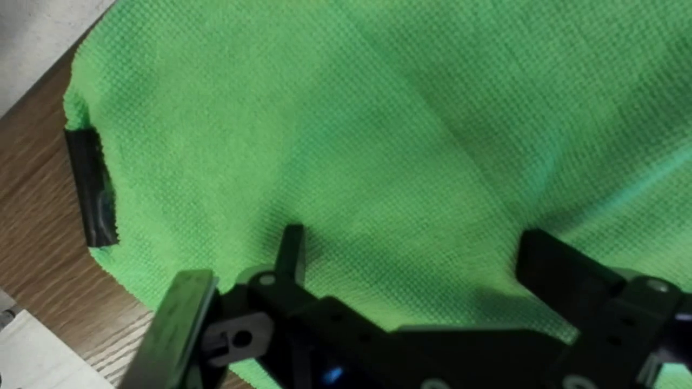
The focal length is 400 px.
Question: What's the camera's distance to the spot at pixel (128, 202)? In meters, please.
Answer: 0.164m

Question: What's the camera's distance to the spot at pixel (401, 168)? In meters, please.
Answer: 0.146m

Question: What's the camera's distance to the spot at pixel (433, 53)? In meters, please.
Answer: 0.135m

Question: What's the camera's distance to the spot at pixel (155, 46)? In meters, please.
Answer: 0.143m

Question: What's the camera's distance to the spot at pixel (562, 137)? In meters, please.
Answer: 0.140m

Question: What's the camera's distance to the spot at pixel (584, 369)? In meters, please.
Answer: 0.072m

